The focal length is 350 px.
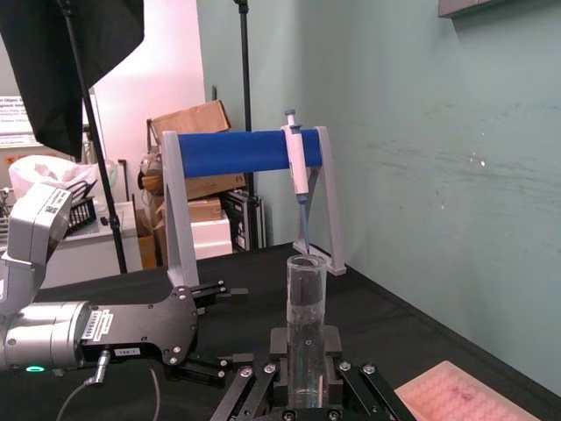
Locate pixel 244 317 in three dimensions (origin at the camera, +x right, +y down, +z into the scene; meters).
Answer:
(-0.060, 0.157, 0.533)

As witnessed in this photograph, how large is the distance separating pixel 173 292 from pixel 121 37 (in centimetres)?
99.7

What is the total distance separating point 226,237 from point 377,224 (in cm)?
90.6

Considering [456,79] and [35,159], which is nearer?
[456,79]

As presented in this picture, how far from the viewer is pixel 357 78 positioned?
3.290 feet

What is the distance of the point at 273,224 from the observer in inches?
67.84

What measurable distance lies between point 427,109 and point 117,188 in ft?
7.02

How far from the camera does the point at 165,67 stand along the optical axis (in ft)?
7.79

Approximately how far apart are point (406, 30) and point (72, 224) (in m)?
1.15

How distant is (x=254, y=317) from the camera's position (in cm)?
53.2

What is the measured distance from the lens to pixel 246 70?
1.05m

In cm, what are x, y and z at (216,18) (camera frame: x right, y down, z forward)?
(-39.8, -117.1, 203.4)

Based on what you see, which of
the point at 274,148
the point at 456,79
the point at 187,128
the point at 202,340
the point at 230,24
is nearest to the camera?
the point at 202,340

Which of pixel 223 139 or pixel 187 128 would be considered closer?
pixel 223 139

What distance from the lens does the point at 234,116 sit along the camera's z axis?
200.4cm

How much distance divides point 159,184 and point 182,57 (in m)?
1.00

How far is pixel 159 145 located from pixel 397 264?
1.29m

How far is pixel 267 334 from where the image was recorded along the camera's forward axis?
19.26 inches

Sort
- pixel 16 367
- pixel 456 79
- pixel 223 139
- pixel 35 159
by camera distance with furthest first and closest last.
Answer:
pixel 35 159 → pixel 456 79 → pixel 223 139 → pixel 16 367

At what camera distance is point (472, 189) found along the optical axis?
0.73 metres

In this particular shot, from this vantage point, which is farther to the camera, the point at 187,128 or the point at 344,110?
the point at 187,128

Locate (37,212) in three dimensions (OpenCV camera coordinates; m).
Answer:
(-0.155, -0.002, 0.215)

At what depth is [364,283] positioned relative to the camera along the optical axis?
0.63m
